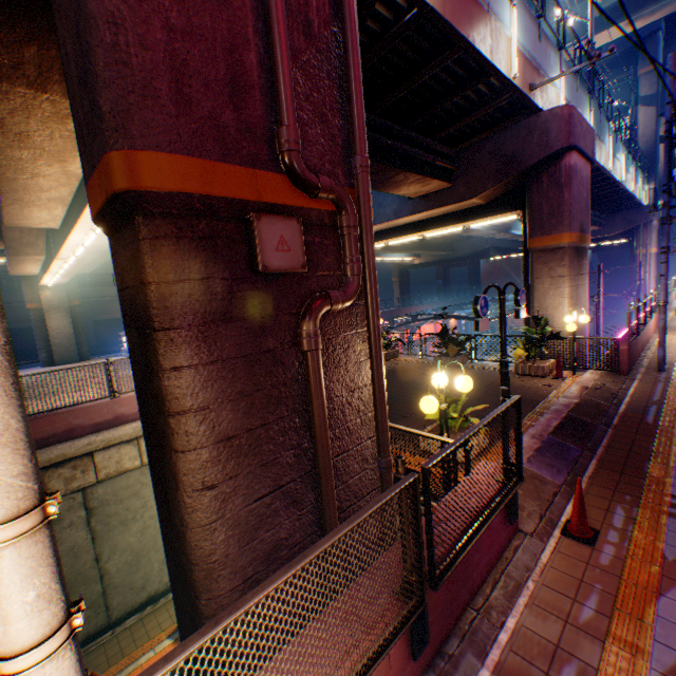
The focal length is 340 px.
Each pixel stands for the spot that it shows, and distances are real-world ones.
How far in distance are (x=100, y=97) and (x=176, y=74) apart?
654mm

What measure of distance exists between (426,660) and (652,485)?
5170mm

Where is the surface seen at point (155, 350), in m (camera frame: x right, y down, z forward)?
(-1.69, 0.11, 3.13)

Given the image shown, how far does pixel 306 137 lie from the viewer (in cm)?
391

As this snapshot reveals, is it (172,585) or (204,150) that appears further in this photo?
(172,585)

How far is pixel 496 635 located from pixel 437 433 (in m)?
3.48

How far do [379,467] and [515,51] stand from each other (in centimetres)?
1247

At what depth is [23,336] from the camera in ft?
116

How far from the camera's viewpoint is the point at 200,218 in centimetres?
317

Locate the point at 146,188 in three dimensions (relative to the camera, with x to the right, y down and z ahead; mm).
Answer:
(-1618, -1262, 2854)

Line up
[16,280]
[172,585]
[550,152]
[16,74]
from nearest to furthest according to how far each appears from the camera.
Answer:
[172,585], [16,74], [550,152], [16,280]

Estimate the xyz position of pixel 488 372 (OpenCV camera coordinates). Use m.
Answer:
(5.81, 1.32, 13.04)

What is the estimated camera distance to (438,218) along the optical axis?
651 inches

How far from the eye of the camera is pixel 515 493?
4668 millimetres

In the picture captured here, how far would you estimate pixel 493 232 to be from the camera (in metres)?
31.3

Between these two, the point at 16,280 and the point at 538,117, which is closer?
the point at 538,117

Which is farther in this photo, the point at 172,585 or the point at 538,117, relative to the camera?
the point at 538,117

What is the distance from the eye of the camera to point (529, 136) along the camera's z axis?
39.5 feet

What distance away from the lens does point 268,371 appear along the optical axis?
12.2ft

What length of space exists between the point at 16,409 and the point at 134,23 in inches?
130

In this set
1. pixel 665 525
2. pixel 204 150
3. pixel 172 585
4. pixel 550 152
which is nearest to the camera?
pixel 204 150

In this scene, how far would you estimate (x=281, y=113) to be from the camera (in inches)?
135

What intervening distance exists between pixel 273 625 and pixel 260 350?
3.18 m
